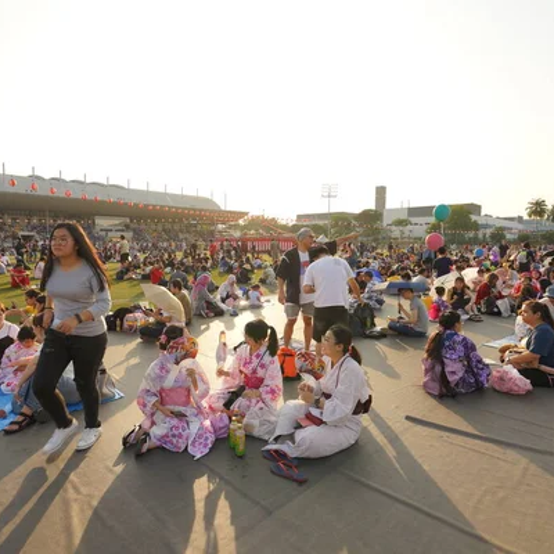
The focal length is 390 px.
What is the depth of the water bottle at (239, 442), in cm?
334.4
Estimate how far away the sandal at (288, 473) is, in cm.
303.7
